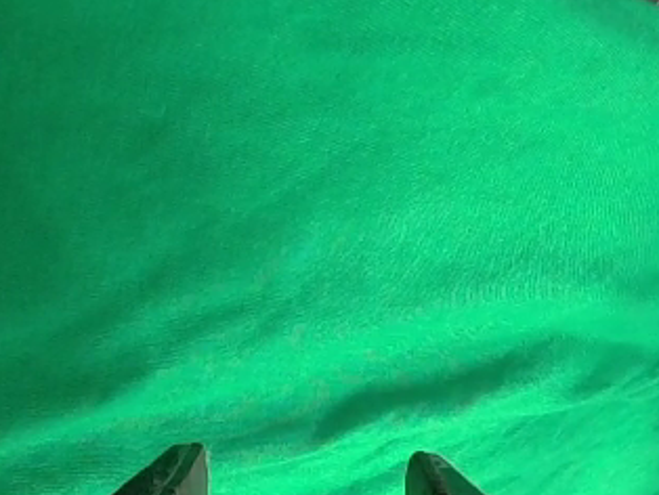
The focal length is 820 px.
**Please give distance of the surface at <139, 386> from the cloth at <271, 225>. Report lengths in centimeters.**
~4 centimeters

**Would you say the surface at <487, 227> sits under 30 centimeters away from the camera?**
yes

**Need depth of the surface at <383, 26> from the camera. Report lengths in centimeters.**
~15 centimeters

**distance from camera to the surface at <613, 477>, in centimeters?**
~39 centimeters

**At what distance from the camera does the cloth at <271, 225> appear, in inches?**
~6 inches

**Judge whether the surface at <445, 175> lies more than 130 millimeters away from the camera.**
yes

